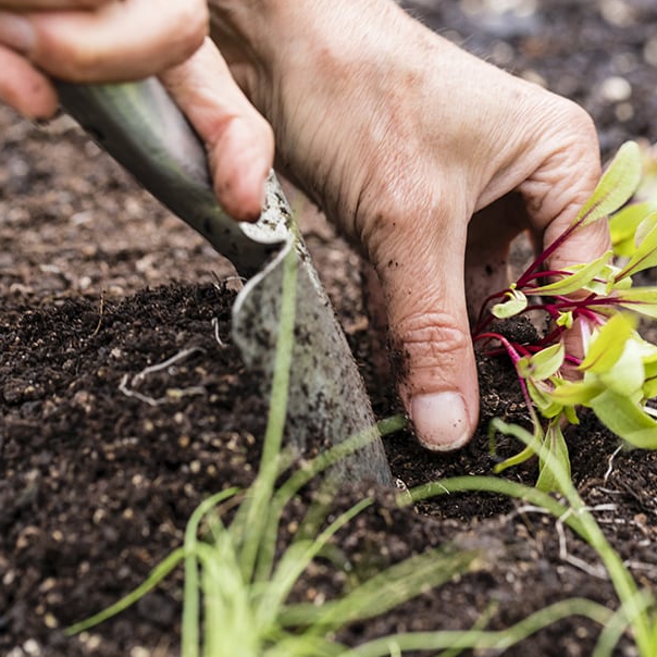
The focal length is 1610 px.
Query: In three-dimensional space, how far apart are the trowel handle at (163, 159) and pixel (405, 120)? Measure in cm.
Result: ~8.9 centimetres.
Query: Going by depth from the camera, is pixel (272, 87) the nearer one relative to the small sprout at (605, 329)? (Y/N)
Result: N.
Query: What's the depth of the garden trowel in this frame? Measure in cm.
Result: ~39.8 centimetres.
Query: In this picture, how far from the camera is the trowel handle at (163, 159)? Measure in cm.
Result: ~38.0 centimetres.
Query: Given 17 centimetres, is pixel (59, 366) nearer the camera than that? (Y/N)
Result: N.
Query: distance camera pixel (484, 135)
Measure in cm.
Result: ~45.3 centimetres.
